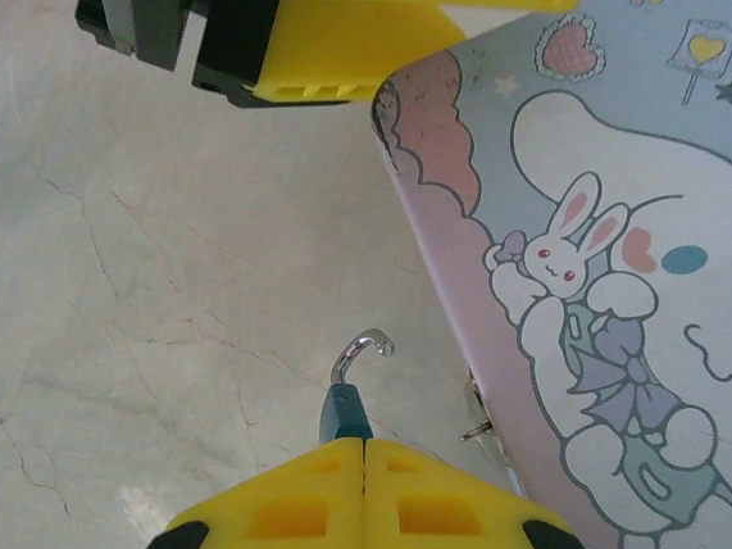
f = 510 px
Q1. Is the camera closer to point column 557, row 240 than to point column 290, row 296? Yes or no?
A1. Yes.

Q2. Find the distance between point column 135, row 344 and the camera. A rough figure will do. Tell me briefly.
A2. Depth: 20 centimeters.

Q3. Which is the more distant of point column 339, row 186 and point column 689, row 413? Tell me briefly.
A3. It would be point column 339, row 186.

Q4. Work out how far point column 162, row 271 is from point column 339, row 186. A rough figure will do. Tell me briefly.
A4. That's roughly 8 centimeters.

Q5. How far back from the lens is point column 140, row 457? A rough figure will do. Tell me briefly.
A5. That's 18 centimeters.

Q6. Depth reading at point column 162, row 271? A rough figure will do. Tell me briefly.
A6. Depth: 21 centimeters.

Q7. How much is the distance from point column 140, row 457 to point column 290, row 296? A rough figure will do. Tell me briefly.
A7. Roughly 8 centimeters in a straight line.

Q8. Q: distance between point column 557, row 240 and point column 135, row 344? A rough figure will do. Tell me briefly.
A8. Approximately 17 centimeters.

